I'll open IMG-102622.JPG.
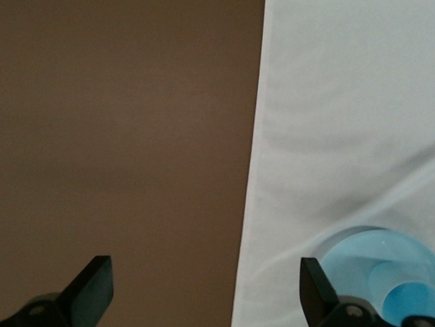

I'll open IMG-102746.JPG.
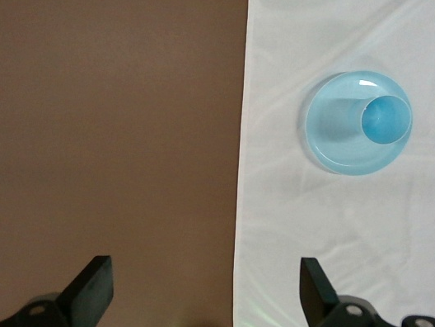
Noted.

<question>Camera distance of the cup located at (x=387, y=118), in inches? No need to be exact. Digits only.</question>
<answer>20</answer>
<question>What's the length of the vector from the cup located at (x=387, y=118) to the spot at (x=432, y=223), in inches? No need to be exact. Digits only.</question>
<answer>10</answer>
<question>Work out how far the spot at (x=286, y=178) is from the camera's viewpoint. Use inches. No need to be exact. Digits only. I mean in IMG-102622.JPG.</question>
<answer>18</answer>
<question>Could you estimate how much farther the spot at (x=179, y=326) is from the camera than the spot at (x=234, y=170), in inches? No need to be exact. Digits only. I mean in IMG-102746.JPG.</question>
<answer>4</answer>
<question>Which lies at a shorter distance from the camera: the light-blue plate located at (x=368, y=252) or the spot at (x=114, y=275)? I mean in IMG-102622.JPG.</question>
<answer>light-blue plate located at (x=368, y=252)</answer>
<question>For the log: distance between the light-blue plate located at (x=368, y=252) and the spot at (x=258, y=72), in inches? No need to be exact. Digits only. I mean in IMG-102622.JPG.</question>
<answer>12</answer>
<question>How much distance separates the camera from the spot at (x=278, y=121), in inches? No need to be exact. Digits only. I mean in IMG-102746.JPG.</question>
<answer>22</answer>
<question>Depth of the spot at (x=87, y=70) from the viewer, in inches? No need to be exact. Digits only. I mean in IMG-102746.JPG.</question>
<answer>23</answer>
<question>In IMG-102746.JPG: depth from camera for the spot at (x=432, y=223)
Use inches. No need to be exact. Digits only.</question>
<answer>23</answer>
